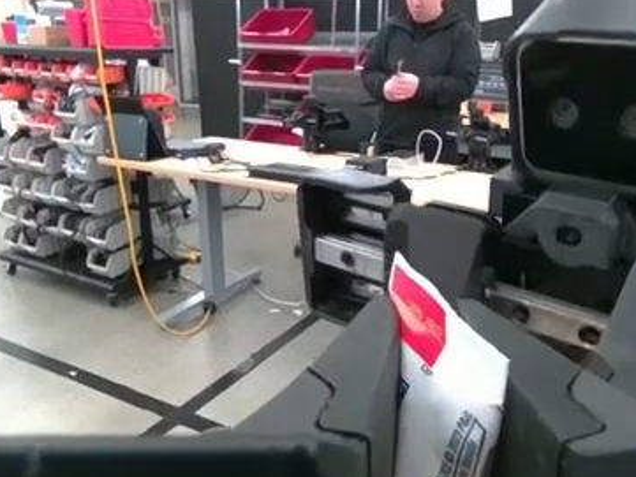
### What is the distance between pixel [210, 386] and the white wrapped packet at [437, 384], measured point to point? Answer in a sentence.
It's about 2.31 meters.

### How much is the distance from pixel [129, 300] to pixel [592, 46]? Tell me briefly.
Estimated: 3.06 meters.

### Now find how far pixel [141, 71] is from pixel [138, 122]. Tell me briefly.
Best guess: 0.46 meters.

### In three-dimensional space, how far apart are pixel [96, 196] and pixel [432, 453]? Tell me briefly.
About 2.88 meters apart.

